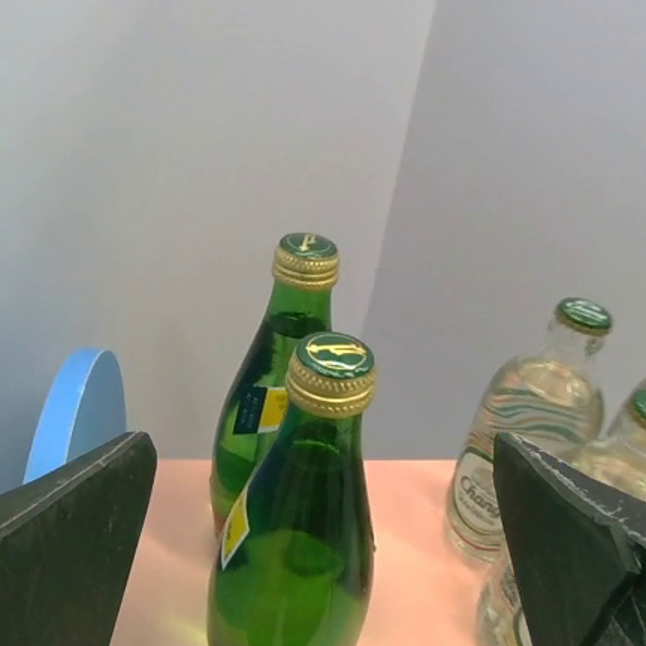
Q: Is the green bottle located at <289, 589> rightward of where the gripper currently is? Return JSON.
A: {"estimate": false}
